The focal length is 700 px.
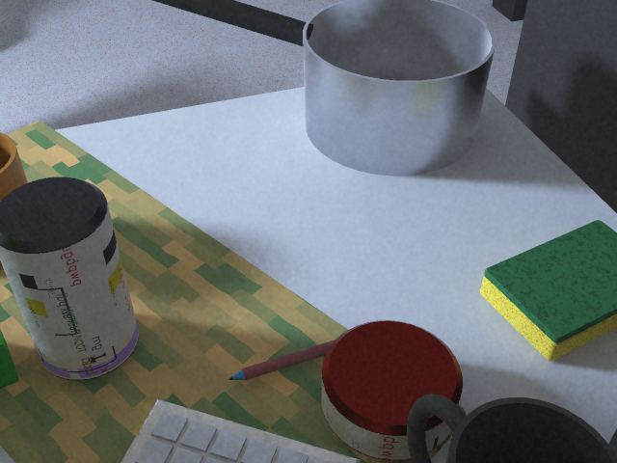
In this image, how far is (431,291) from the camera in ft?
1.707

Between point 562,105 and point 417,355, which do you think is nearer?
point 417,355

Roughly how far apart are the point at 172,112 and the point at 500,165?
12.74 inches

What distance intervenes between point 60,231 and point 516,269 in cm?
30.9

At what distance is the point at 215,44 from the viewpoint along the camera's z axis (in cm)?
273.6

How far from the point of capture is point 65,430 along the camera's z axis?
43.2 centimetres

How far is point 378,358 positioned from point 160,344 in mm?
153

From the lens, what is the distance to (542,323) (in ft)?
1.522

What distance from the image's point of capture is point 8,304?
510 mm

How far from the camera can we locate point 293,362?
18.28 inches

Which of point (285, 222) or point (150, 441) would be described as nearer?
point (150, 441)

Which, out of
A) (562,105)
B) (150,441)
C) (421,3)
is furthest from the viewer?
(562,105)

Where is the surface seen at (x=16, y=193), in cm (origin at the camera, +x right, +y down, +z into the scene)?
(-17.0, -2.2, 41.0)

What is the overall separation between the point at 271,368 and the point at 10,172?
0.775 ft

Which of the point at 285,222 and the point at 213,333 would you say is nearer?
the point at 213,333

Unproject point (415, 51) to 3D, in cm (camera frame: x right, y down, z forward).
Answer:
(11.0, -18.3, 71.6)

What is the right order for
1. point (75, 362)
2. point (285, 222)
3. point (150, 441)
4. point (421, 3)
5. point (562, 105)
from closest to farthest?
point (150, 441)
point (75, 362)
point (285, 222)
point (421, 3)
point (562, 105)

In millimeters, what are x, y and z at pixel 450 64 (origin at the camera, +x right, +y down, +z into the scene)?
(142, -167, 699)

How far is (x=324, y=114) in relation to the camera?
0.619 m

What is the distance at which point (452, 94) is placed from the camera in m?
0.579

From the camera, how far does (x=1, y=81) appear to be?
2.523 metres

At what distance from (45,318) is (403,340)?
0.712 ft

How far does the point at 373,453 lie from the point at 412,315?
4.75 inches
